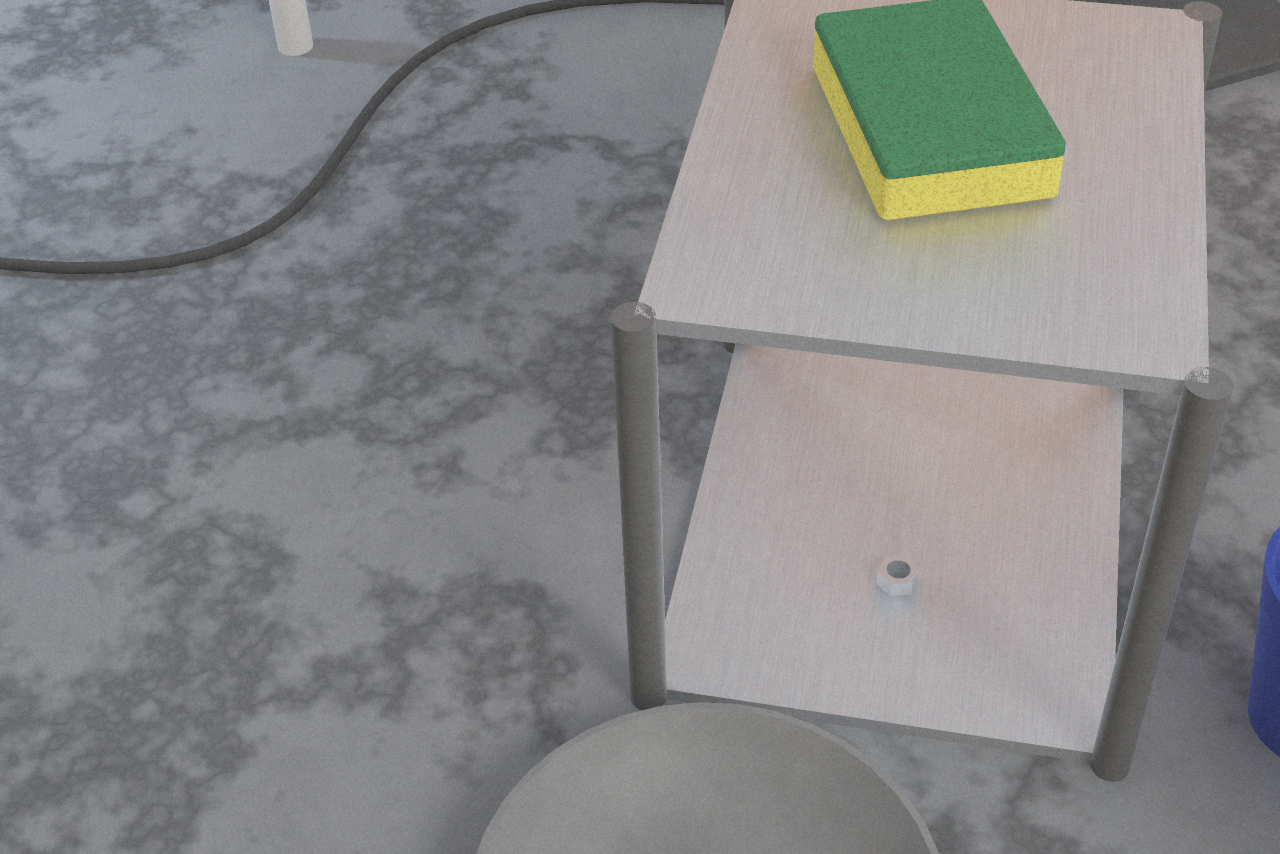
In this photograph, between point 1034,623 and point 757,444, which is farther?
point 757,444

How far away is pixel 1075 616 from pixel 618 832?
224 mm

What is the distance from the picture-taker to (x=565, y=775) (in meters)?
0.719

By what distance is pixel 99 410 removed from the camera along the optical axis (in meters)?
0.914

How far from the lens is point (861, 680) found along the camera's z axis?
0.772m

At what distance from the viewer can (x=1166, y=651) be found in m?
0.787

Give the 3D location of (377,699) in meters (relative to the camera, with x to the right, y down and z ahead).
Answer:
(-0.112, 0.116, 0.781)

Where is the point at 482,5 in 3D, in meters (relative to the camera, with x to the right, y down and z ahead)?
(-0.101, -0.270, 1.173)

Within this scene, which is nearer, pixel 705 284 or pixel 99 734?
pixel 705 284

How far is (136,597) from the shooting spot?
825 mm

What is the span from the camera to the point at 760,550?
2.710 feet

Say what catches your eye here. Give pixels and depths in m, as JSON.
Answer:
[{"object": "sponge", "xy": [936, 108], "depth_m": 0.668}]

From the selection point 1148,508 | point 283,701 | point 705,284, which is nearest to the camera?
point 705,284

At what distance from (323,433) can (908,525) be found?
287 millimetres

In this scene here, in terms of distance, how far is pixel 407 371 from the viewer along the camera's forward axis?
92.8 cm

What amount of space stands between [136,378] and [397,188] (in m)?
0.194

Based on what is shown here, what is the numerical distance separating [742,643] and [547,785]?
0.118 metres

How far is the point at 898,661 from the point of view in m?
0.779
